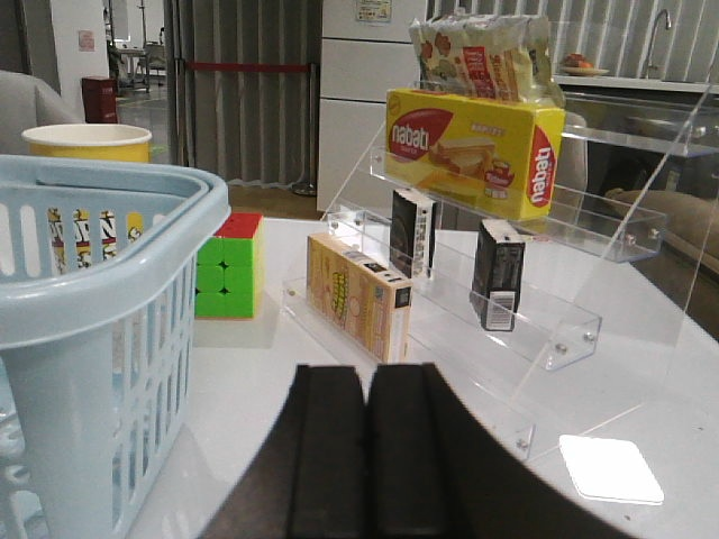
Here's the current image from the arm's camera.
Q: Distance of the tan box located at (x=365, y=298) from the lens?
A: roughly 50.3 cm
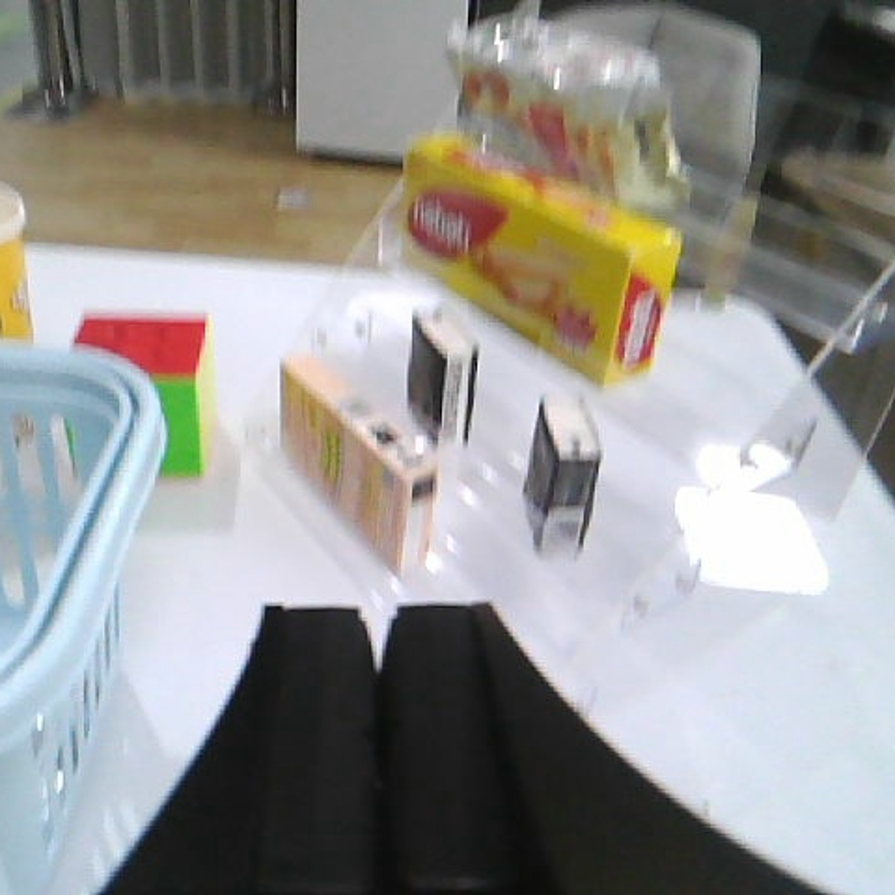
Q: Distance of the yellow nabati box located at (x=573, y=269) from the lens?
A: roughly 48.7 cm
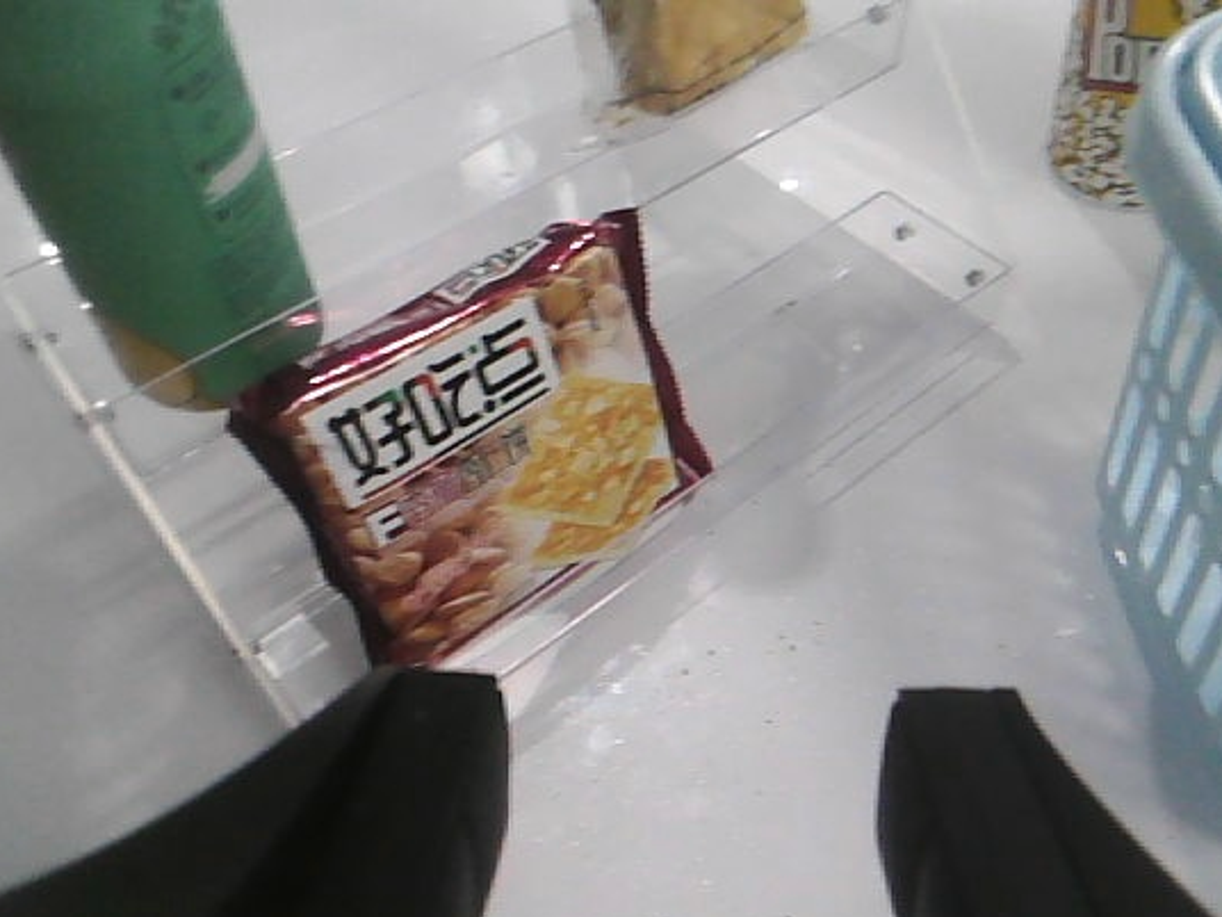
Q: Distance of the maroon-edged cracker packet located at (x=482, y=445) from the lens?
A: roughly 36.2 cm
